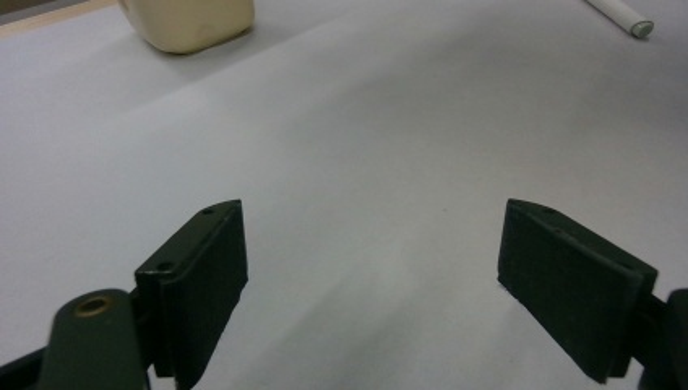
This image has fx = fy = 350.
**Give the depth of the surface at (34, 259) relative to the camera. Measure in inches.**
about 5.9 inches

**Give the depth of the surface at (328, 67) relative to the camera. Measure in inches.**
about 9.8 inches

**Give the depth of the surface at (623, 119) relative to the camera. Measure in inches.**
about 8.2 inches

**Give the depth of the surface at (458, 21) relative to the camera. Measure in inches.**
about 11.6 inches

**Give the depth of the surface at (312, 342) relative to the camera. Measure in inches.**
about 5.0 inches

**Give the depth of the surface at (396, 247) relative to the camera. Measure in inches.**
about 6.0 inches

